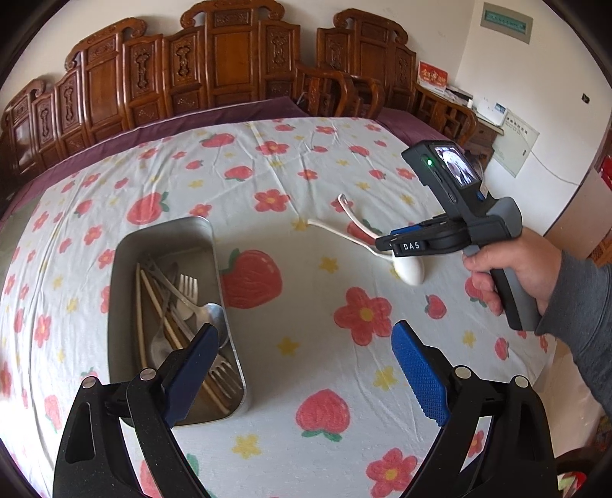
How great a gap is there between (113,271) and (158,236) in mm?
73

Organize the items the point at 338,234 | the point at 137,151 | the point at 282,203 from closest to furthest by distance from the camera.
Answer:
1. the point at 338,234
2. the point at 282,203
3. the point at 137,151

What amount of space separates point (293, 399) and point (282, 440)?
0.043 meters

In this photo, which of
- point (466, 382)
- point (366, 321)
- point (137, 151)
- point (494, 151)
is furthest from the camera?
point (494, 151)

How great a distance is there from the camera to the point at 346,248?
307 millimetres

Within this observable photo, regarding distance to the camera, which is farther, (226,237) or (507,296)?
(226,237)

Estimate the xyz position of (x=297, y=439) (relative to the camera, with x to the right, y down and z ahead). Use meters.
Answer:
(-0.007, 0.161, 0.168)

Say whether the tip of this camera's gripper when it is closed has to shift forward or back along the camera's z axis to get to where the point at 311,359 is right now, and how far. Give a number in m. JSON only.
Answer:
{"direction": "forward", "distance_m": 0.087}

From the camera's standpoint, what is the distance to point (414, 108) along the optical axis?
120.2 centimetres

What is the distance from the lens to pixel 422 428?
6.92 inches

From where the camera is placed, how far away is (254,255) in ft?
0.935

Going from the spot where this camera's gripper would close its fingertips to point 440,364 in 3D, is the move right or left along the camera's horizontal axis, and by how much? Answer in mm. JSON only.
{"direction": "right", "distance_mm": 51}

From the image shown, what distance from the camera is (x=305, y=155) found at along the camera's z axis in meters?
0.445

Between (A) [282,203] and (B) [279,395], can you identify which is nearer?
(B) [279,395]

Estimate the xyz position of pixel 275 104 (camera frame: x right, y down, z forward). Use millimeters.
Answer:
(-147, -750, 945)

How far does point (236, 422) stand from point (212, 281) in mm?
157

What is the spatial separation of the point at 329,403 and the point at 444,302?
197 mm

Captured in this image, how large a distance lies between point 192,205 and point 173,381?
0.320 m

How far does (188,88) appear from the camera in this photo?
0.818 meters

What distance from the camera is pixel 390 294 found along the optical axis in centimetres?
27.1

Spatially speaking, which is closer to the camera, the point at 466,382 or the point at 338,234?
the point at 466,382

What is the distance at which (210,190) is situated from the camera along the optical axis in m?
0.352

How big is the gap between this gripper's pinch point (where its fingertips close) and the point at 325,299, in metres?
0.131

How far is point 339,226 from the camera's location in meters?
0.330

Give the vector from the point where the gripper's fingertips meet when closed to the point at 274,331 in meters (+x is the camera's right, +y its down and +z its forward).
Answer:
(-0.032, 0.037, 0.101)

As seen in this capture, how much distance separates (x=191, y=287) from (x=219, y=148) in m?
0.352

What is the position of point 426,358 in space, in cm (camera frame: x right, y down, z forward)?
(4.7, 3.8, 7.7)
